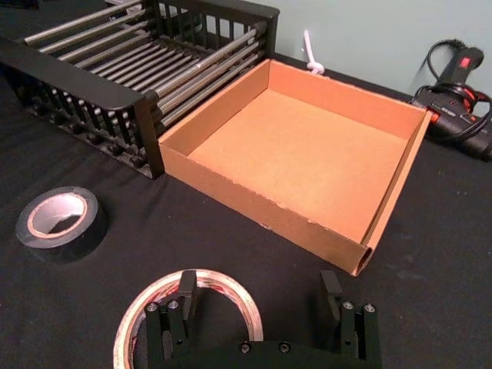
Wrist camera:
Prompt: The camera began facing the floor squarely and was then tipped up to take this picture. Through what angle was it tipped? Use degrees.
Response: 43

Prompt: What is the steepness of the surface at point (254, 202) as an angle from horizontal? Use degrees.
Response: 89

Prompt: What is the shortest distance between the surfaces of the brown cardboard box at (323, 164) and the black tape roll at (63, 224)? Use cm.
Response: 6.6

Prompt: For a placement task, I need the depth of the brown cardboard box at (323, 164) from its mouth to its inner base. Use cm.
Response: 3.8

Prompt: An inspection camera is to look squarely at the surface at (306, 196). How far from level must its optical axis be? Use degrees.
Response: 90

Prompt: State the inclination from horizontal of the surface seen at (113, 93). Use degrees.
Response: 0

